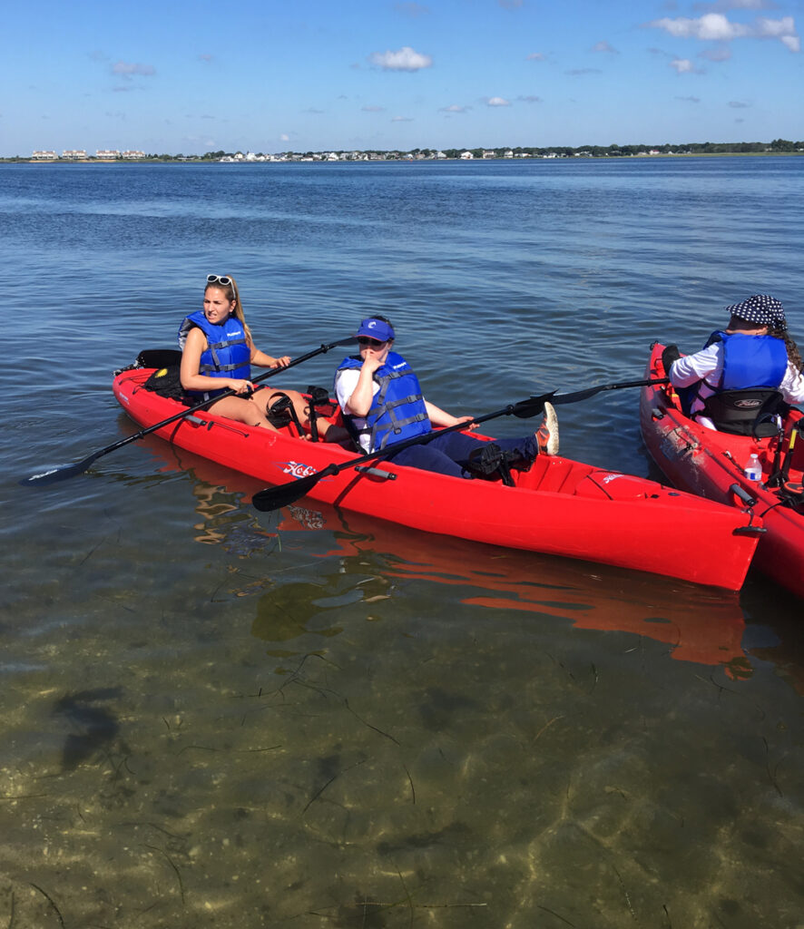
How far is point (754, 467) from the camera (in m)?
6.062
